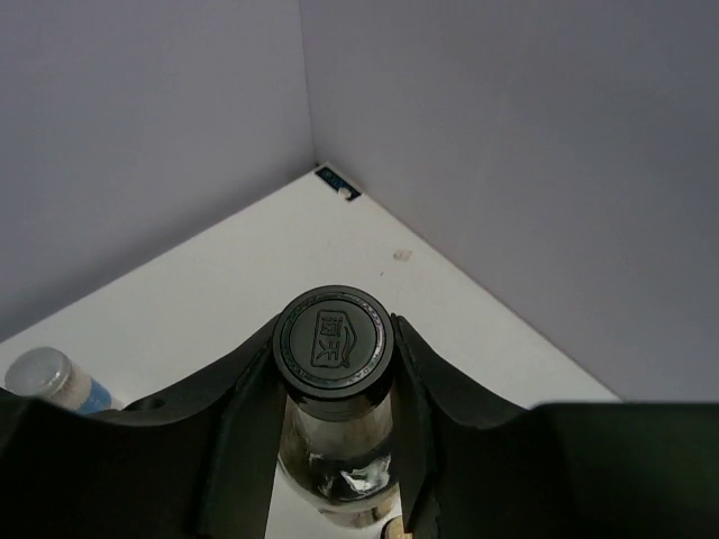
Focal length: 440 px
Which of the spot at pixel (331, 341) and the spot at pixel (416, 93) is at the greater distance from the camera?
the spot at pixel (416, 93)
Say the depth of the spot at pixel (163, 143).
65.8 centimeters
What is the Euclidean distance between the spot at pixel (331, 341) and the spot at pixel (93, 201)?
66.9 centimeters
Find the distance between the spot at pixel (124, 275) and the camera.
72.2 centimeters
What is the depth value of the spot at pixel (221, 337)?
65.0 centimeters
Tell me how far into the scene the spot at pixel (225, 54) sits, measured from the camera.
63.6 centimeters
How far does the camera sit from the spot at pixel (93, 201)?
64.3 centimeters
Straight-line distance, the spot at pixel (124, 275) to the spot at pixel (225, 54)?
38.6 centimeters
